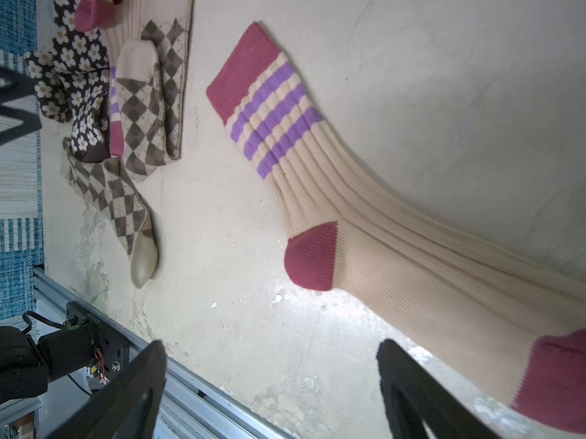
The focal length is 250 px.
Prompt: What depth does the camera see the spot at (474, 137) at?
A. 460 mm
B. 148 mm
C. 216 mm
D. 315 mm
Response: B

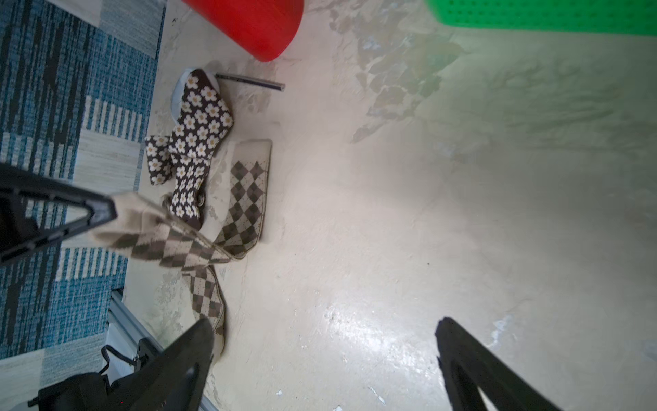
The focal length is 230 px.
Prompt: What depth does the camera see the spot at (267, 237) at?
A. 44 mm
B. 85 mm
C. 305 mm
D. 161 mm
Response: C

